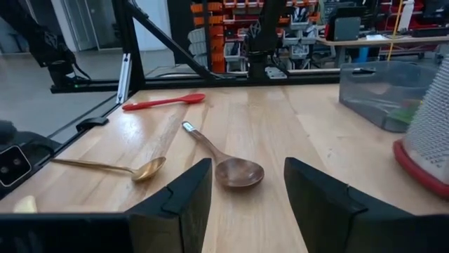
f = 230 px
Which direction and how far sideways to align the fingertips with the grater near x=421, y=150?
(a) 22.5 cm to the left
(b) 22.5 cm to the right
(b)

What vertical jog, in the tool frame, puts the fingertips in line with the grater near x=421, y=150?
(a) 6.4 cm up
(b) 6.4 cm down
(b)

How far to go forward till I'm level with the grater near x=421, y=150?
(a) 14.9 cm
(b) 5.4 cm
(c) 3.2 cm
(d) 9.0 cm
(a)

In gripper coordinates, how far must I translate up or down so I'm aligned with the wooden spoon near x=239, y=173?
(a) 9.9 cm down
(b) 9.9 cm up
(a)

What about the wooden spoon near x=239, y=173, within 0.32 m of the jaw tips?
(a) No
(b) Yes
(b)

